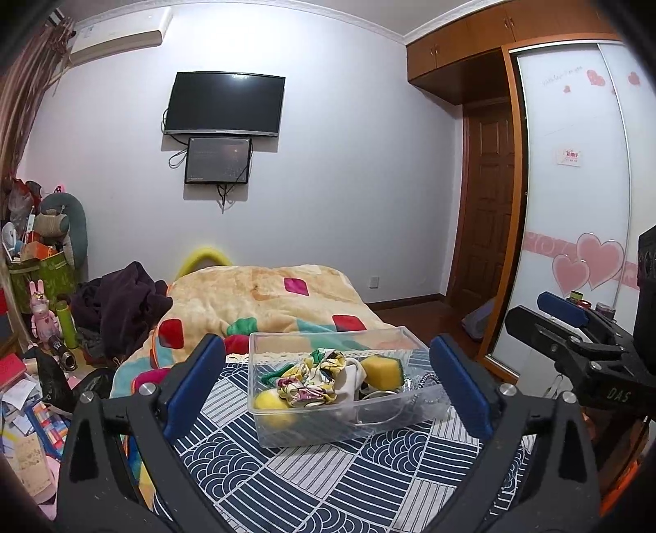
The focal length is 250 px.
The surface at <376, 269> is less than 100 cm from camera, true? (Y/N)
N
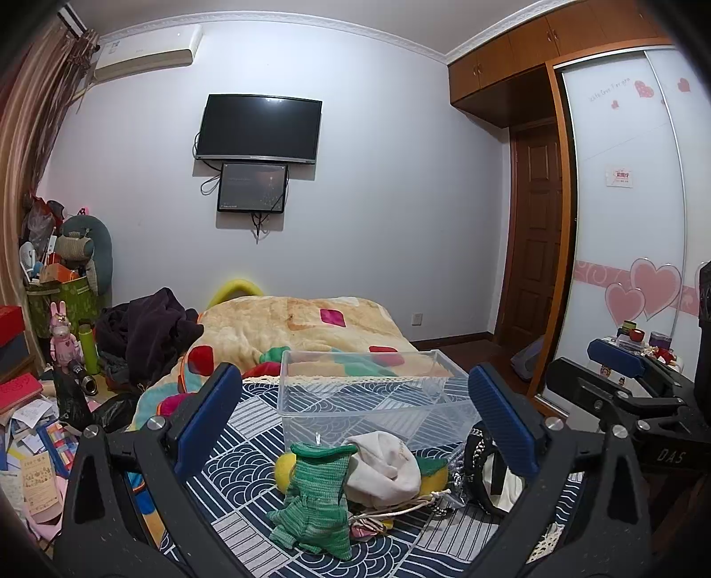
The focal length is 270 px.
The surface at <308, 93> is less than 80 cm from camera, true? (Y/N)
N
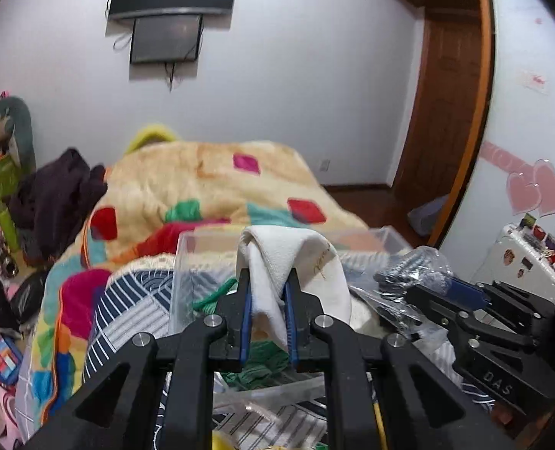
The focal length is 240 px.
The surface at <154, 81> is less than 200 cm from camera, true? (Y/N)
Y
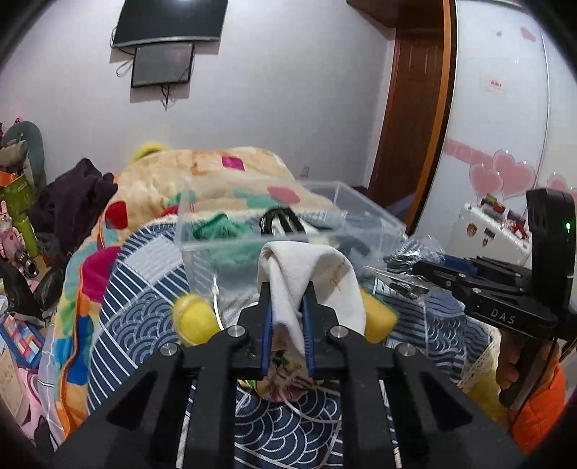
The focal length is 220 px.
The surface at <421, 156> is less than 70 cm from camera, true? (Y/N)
N
